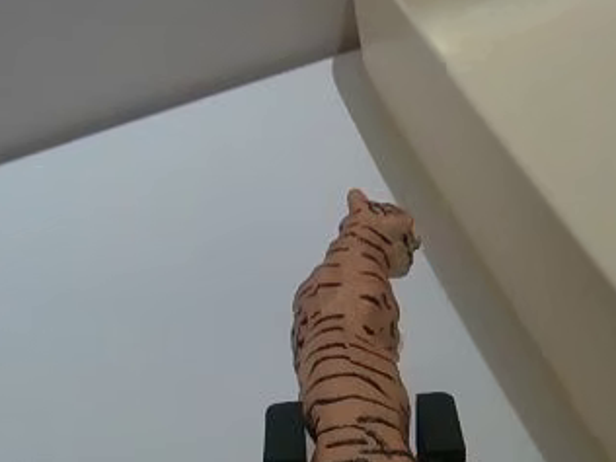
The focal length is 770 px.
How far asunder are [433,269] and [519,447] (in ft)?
0.227

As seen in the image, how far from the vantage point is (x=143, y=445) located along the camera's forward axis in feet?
0.759

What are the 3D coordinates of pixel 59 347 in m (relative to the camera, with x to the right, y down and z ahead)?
(-0.084, 0.040, 0.259)

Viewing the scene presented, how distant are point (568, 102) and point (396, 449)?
0.199 m

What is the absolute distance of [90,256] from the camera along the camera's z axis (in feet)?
0.938

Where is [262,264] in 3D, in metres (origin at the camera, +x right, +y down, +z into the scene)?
(-0.016, 0.012, 0.275)

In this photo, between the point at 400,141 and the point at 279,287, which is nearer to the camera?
the point at 279,287

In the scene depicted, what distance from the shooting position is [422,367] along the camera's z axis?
0.242 m

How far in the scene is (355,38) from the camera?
359 mm

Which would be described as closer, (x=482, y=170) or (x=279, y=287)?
(x=482, y=170)

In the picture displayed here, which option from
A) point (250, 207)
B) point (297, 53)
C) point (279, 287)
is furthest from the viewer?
point (297, 53)

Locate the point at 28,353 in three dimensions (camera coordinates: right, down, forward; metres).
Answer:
(-0.094, 0.042, 0.259)

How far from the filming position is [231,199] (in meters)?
0.297

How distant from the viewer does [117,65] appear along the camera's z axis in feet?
1.069

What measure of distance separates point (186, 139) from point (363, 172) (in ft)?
0.254

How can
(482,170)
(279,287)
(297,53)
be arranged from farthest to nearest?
1. (297,53)
2. (279,287)
3. (482,170)

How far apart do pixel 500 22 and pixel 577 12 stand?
0.037m

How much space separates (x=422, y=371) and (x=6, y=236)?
0.168m

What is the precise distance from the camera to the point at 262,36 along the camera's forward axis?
0.342 meters

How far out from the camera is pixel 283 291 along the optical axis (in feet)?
0.873

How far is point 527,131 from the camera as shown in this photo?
299 mm

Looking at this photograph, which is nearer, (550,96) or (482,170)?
(482,170)

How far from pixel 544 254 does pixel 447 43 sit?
0.170 metres
